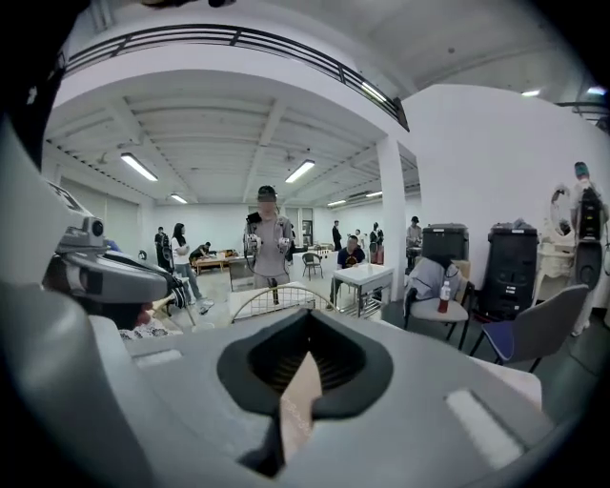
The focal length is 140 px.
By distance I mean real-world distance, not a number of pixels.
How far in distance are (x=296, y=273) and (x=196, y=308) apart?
2.74 meters

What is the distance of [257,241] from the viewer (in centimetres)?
116.7

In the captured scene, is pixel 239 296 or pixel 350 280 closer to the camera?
pixel 239 296

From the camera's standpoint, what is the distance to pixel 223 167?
2.61m

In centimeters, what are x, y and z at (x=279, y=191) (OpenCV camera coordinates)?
(-104.1, -162.8, 479.9)

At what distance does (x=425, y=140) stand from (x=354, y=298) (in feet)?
10.08

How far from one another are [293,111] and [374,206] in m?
4.45

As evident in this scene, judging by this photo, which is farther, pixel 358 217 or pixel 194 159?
pixel 358 217

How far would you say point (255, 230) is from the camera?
53.91 inches

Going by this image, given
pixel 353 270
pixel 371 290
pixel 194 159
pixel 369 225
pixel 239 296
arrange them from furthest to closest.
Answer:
pixel 369 225 → pixel 194 159 → pixel 353 270 → pixel 371 290 → pixel 239 296

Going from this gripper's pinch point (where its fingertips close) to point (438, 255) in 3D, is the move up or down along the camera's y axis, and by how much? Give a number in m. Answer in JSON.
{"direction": "down", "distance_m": 0.110}

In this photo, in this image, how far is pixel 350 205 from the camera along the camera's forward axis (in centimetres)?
507.9

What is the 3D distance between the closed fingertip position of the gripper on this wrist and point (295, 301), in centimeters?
107.9

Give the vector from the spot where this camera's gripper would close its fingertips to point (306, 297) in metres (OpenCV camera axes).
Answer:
(-0.018, 0.443, 1.010)

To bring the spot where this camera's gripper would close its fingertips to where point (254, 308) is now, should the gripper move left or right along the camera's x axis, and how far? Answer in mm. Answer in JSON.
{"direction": "left", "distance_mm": 395}

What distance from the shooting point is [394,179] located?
1.64 meters

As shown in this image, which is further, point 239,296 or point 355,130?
point 355,130

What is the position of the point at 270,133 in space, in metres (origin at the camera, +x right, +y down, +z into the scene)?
(-0.525, -1.385, 1.624)

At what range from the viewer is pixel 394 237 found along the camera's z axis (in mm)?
1709

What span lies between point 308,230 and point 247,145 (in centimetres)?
372.4

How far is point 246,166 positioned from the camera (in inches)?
107.82

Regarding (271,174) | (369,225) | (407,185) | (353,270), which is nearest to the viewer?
(353,270)

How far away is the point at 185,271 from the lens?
2.00 metres

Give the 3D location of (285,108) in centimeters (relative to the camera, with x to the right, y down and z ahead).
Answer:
(-25.7, -138.5, 120.5)

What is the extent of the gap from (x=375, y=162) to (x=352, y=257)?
2.26 meters

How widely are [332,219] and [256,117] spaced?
4.14 metres

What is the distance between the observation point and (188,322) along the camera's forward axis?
60.99 inches
